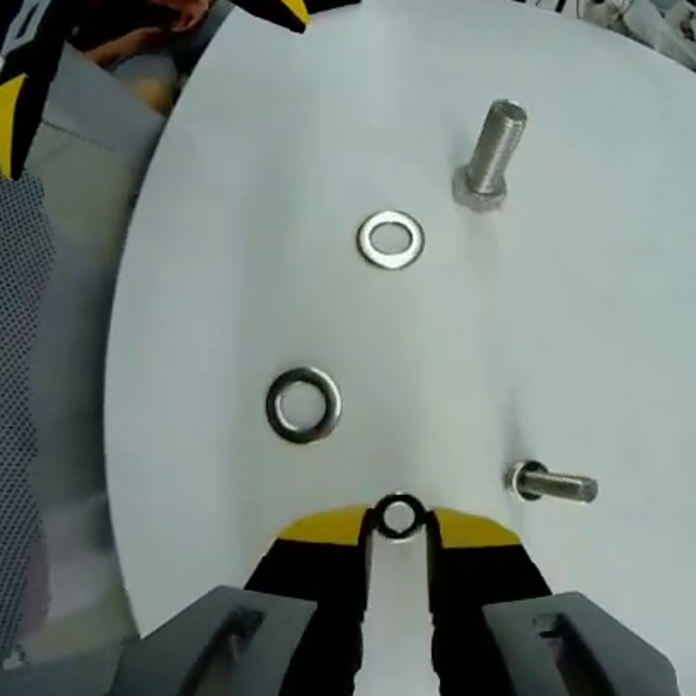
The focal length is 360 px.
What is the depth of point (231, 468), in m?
0.155
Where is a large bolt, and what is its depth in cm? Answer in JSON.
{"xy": [480, 186], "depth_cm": 18.1}
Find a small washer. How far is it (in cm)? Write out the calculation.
Position in the image: (389, 217)
Endpoints: (361, 230), (422, 250)
Apparent span = √((422 - 361)² + (250 - 230)²) = 64 px
Real span ≈ 3.5 cm
Distance = focal length · real span / apparent span = 360 · 3.5 / 64 = 19.7 cm
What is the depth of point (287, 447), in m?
0.158
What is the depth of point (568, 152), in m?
0.213
